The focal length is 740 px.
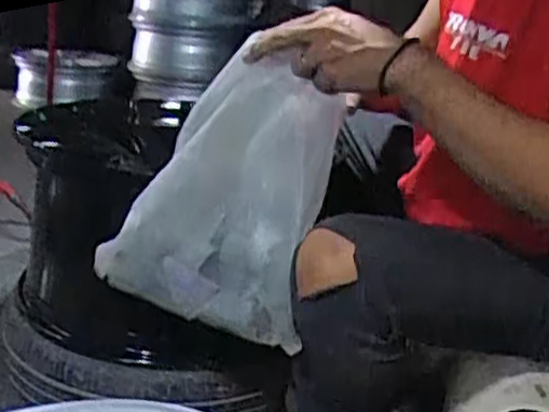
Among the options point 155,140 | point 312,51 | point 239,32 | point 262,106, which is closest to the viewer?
point 312,51

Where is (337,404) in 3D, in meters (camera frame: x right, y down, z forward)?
(0.073, 0.233, 0.865)

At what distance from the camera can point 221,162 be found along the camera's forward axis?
0.795 meters

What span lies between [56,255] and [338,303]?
0.544 meters

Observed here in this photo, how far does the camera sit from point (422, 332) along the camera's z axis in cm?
80.5

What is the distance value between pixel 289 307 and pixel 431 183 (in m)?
0.275

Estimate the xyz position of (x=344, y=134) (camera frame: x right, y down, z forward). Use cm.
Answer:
(10.9, -11.1, 114.3)

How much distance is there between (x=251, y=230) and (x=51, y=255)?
1.448ft

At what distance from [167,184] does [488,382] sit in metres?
0.533

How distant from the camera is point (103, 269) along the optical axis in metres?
0.807

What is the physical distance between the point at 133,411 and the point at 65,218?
0.553 meters

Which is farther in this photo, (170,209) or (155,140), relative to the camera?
(155,140)

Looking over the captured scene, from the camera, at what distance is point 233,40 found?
1826 mm

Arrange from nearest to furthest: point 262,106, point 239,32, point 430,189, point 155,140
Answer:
point 262,106 → point 430,189 → point 155,140 → point 239,32

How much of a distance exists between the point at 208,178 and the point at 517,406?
0.543 metres

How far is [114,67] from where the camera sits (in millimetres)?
1971

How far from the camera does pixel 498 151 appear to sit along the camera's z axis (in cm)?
74.2

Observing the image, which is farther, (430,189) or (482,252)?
(430,189)

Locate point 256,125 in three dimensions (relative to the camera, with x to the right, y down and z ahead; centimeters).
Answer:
(-1.9, -8.5, 78.4)

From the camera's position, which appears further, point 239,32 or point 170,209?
point 239,32

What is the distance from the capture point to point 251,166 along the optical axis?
0.786 m

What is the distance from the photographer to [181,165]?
0.806m

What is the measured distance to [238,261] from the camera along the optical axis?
0.795 metres
